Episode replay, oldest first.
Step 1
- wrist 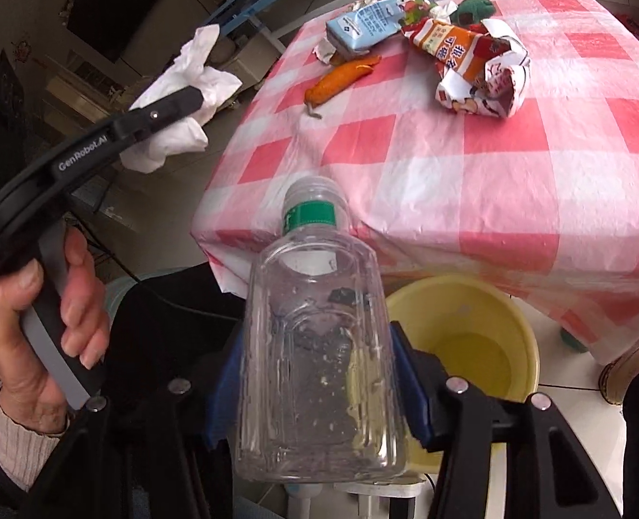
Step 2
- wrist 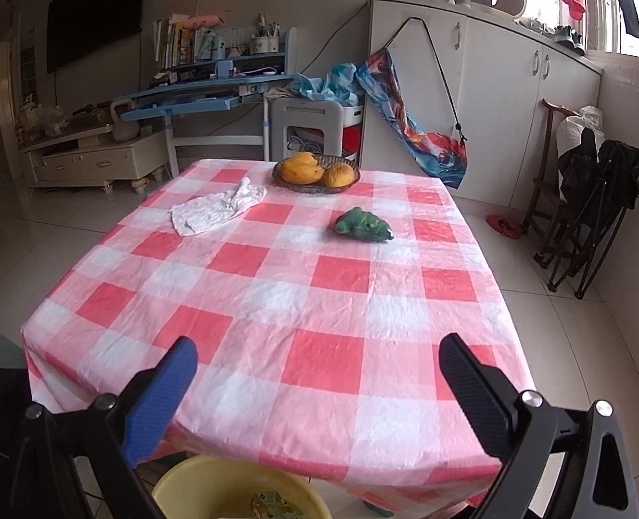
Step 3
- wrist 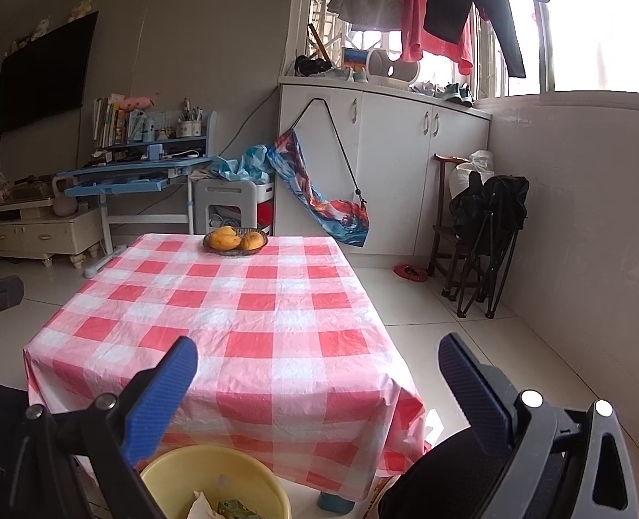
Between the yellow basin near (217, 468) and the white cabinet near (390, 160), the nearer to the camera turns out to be the yellow basin.
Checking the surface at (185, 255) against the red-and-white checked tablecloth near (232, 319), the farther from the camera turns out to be the surface at (185, 255).
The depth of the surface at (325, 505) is 44.7cm.
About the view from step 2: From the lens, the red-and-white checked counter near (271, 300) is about 26.5cm away.
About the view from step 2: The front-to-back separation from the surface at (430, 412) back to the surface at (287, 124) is 104.4cm.
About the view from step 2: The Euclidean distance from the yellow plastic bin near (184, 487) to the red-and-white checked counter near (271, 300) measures 28.8cm.
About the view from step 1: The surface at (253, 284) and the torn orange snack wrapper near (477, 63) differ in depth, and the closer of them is the surface at (253, 284).
